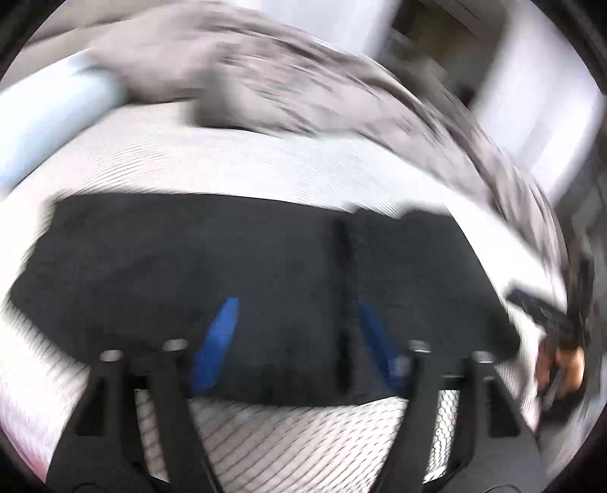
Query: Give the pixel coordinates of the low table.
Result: Not in the image
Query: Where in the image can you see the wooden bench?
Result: Not visible
Query: Checking: how far is the black pants at pixel x=190, y=258 from my camera right now? No need to be exact.
Result: Approx. 188mm
Query: Is the white honeycomb-patterned mattress at pixel x=266, y=167 in excess of 200mm from the lens? Write 1 for yes and 0 for no.
Result: 1
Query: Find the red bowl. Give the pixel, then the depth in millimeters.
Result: Not in frame
